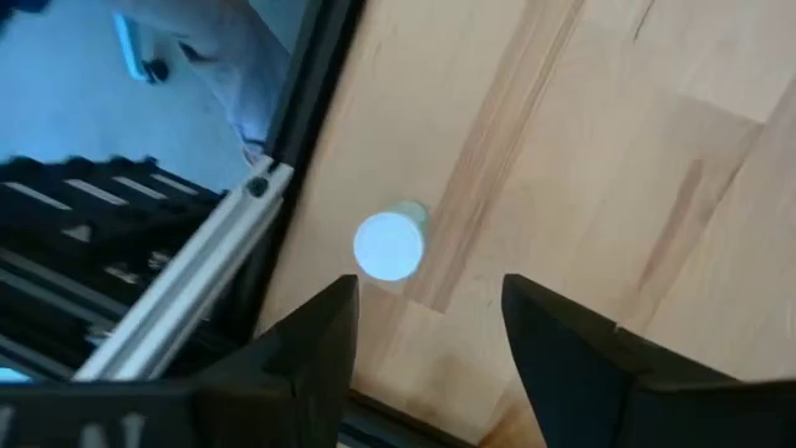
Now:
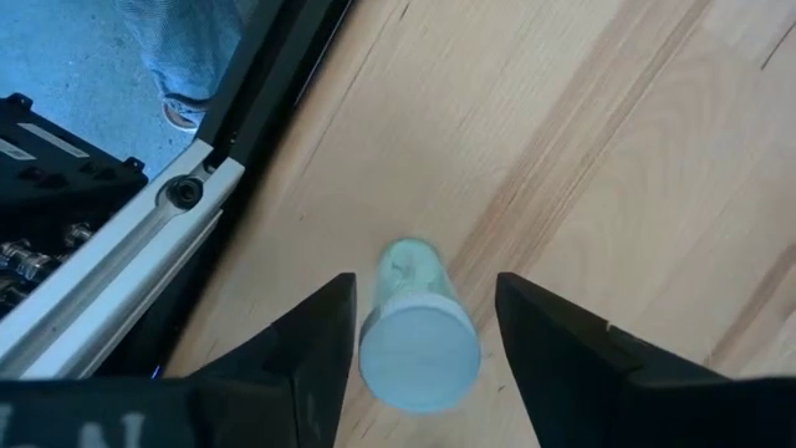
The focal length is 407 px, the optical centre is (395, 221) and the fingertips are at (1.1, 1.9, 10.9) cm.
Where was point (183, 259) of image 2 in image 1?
[260, 232]
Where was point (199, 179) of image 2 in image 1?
[266, 179]
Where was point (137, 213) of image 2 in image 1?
[232, 202]
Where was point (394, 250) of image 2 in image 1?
[394, 207]
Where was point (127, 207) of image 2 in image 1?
[222, 203]
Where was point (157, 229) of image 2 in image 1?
[241, 213]
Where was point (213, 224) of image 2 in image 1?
[278, 208]
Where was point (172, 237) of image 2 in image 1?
[253, 214]
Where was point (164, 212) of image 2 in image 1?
[245, 201]
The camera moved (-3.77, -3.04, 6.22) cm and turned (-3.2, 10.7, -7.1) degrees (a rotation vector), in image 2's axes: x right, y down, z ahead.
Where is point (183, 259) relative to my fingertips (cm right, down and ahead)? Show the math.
Match in image 1: (260, 232)
Lens distortion: small
Corrected for the turn = (260, 232) rotated by (3.2, -10.7, 7.1) degrees = (170, 186)
Parallax in y = 186 - 259 = -73 px
Pixels from centre = 186 - 221 = -35 px
Depth = (focal length × move down - pixels from centre × move ahead) / parallax = (407 × (-3.04) - (-35) × 6.22) / (-73) = (-1237.28 - (-217.7)) / (-73) = -1019.58 / (-73) = 14.0 cm
Right of the camera = (x - centre x) × depth / focal length = (183 - 395) × 14.0 / 407 = -7.3 cm
Down from the camera = (y - centre y) × depth / focal length = (259 - 221) × 14.0 / 407 = 1.3 cm
From the fingertips = (right, down, depth) - fingertips = (-7.3, 1.3, 14.0) - (1.1, 1.9, 10.9) = (-8.4, -0.6, 3.1) cm
Between the fingers? no
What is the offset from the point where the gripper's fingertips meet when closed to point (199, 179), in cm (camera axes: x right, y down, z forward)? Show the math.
Match in image 1: (266, 179)
Lens distortion: small
Corrected for the turn = (266, 179) rotated by (3.2, -10.7, 7.1) degrees = (183, 129)
Parallax in y = 129 - 179 = -50 px
Pixels from centre = 129 - 221 = -92 px
Depth = (focal length × move down - pixels from centre × move ahead) / parallax = (407 × (-3.04) - (-92) × 6.22) / (-50) = (-1237.28 - (-572.24)) / (-50) = -665.04 / (-50) = 13.3 cm
Right of the camera = (x - centre x) × depth / focal length = (199 - 395) × 13.3 / 407 = -6.4 cm
Down from the camera = (y - centre y) × depth / focal length = (179 - 221) × 13.3 / 407 = -1.4 cm
From the fingertips = (right, down, depth) - fingertips = (-6.4, -1.4, 13.3) - (1.1, 1.9, 10.9) = (-7.5, -3.3, 2.4) cm
Between the fingers? no
